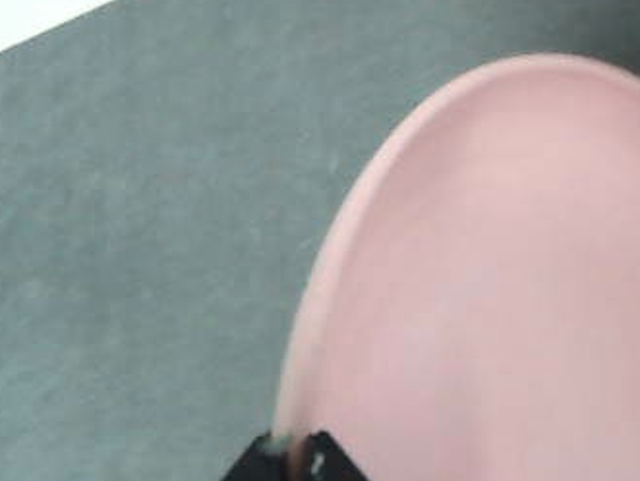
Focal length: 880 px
Looking at this photo, what's the depth of the point at 211,203 (centimeters)? Leave out the unit.
58.2
what depth is the point at 523,232 at
Answer in centimeters. Leave out the unit.
22.8
Say whether the point at 74,340 is located less than 96 cm from the camera that shot this. Answer yes or no.
yes
Guess how far the point at 103,460 is from the lens. Answer in centimeters. Leave out the unit.
54.8
Does the gap between the lens and the point at 182,153 exceed 40 cm? Answer yes or no.
yes
Can you tell how far the point at 368,26 is from the camera (centimeters)? Leave out the unit.
57.6
distance camera the point at 368,246
Answer in centimeters. Leave out the unit.
17.5
